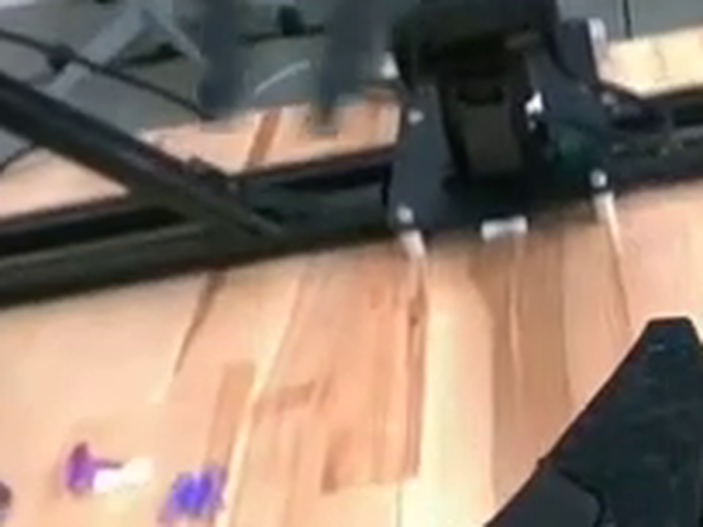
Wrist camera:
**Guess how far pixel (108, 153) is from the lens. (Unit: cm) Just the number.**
63.1

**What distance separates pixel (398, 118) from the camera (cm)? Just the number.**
74.6

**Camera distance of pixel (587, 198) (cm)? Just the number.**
59.6

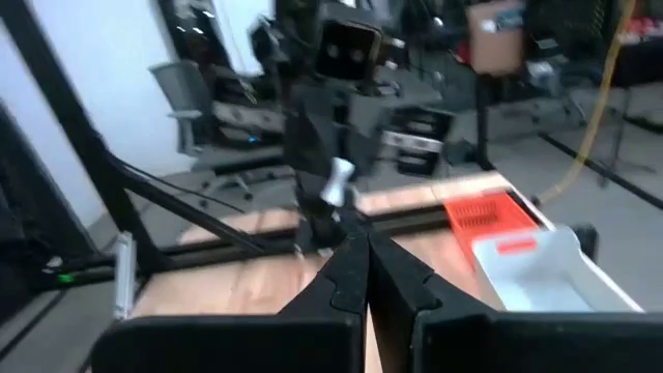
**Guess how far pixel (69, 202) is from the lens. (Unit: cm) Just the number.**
252.1

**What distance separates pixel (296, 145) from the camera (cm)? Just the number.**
24.5

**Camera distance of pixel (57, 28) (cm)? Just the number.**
255.8

